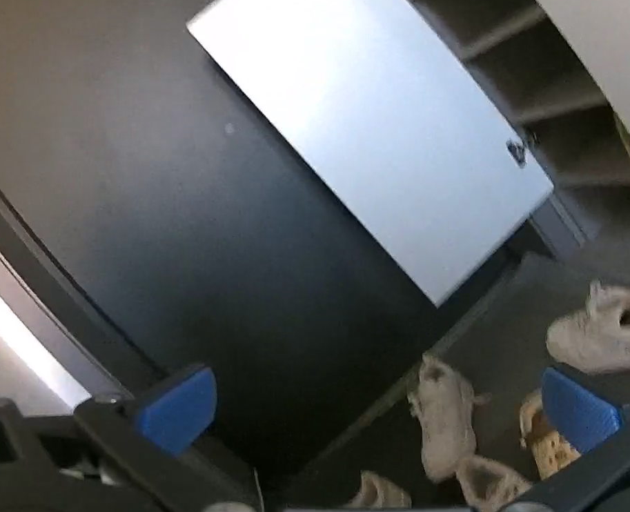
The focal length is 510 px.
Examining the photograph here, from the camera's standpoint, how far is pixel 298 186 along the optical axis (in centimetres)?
122.6

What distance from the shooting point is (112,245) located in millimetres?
1192

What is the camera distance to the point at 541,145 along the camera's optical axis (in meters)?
1.061

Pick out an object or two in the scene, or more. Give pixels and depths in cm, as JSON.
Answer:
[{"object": "chunky white sneaker", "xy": [618, 332], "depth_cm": 70.3}, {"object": "white laced sneaker", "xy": [442, 419], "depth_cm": 91.7}]

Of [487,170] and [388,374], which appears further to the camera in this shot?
[388,374]

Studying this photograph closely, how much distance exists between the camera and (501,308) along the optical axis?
1198mm

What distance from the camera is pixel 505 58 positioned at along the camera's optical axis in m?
1.024

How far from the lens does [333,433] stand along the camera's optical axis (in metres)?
1.306

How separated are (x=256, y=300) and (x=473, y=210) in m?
0.554

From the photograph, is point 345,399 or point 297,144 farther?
point 345,399

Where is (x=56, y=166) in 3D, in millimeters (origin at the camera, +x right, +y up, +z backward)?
(-647, 216, -1154)

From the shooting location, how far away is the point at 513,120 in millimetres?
1029

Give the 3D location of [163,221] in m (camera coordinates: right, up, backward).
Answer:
(-0.366, 0.082, -1.200)

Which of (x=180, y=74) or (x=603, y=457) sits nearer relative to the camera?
(x=603, y=457)

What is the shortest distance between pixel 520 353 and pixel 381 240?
0.381 meters

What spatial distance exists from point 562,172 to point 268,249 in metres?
0.711

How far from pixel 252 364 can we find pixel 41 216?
25.69 inches

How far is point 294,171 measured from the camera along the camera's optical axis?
1220mm
